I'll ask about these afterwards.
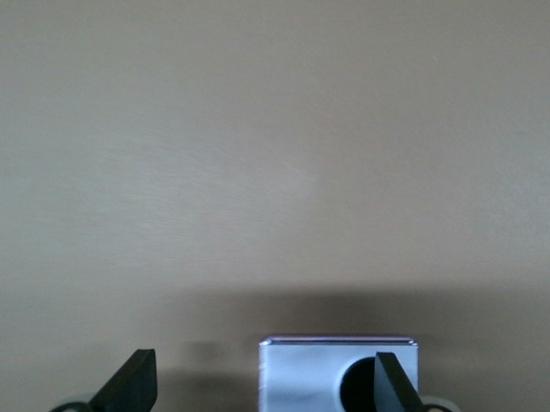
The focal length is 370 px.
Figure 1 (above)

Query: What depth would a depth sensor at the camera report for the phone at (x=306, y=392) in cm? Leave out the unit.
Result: 15.1
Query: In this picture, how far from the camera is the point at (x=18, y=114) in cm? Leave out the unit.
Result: 19.7
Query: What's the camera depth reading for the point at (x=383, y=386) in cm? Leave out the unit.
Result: 12.9
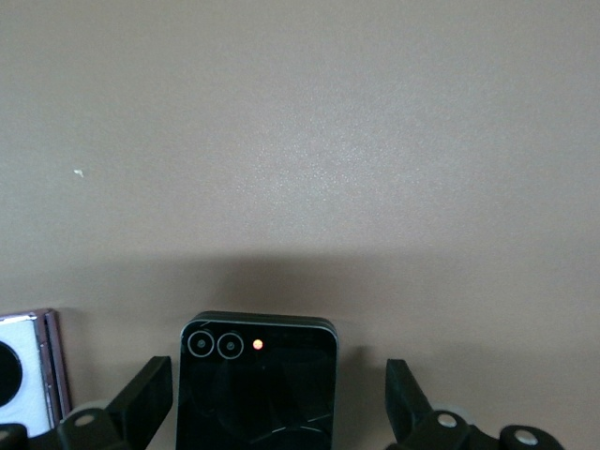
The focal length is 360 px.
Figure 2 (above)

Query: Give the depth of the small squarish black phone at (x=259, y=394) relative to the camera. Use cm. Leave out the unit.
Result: 16.3
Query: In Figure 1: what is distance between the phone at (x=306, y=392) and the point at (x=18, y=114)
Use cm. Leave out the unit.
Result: 19.7
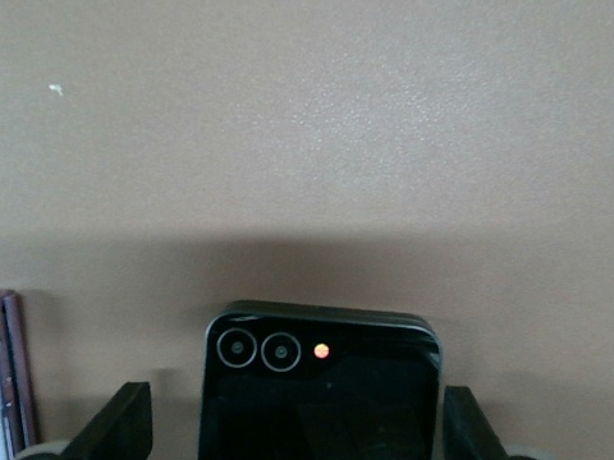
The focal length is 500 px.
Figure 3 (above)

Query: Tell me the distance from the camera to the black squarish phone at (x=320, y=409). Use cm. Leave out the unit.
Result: 15.1
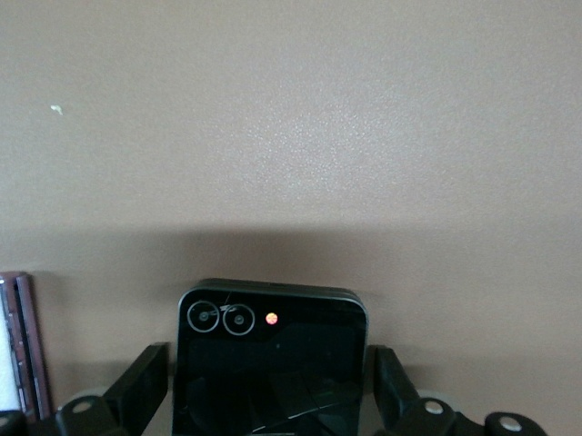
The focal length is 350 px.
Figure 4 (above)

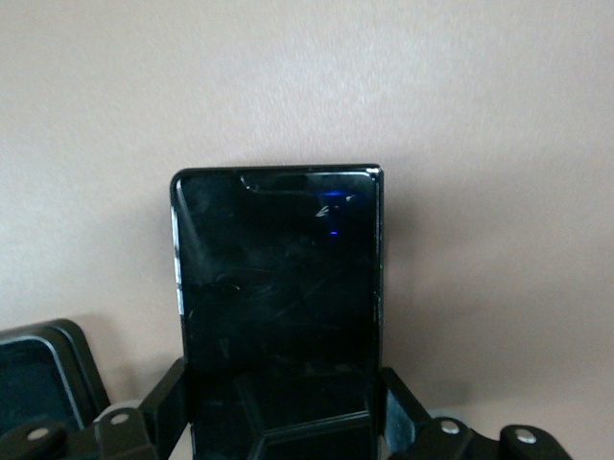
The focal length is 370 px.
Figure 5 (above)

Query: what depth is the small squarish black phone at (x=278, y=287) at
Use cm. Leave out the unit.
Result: 12.3
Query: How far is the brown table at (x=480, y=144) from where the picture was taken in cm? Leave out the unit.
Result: 12.5
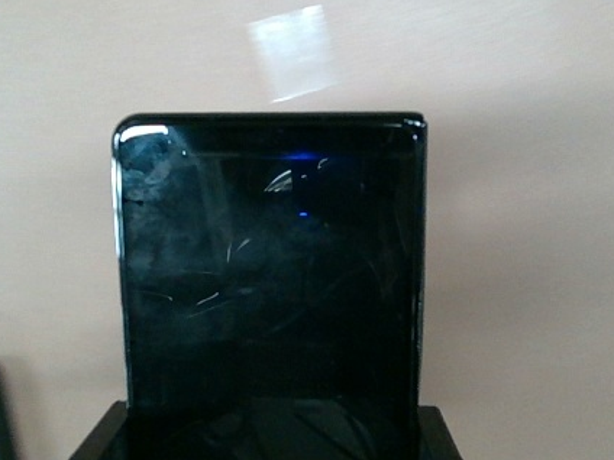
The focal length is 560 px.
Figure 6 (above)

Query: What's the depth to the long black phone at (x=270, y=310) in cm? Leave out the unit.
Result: 12.6
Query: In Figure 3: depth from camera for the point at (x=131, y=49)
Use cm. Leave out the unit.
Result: 16.0
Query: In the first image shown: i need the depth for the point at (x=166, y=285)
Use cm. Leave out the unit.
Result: 18.8
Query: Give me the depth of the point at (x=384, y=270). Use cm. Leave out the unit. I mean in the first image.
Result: 18.9
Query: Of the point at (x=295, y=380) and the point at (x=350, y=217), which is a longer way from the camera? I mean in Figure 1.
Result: point at (x=350, y=217)
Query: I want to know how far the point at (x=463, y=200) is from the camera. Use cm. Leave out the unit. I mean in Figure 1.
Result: 19.4
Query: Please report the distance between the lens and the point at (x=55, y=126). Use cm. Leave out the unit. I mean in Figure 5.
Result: 13.4
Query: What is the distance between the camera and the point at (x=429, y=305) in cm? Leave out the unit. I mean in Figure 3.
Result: 16.2
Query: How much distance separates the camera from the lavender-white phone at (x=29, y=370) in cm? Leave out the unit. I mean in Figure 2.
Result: 16.2
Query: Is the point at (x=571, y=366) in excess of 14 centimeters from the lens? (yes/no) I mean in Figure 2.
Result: Yes.
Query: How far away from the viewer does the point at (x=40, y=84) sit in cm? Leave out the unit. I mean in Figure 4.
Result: 14.0
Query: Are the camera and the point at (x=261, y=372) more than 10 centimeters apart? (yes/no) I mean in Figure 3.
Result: Yes.
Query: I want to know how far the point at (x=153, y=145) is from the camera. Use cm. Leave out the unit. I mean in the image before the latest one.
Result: 13.3
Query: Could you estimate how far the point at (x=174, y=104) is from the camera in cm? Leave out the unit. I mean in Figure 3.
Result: 16.1
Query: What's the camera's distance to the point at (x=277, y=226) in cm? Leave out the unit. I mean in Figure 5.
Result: 11.9
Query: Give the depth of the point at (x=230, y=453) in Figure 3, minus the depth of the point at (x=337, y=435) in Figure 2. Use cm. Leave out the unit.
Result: -2.6
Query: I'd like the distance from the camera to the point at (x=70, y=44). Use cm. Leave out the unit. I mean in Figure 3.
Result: 16.1
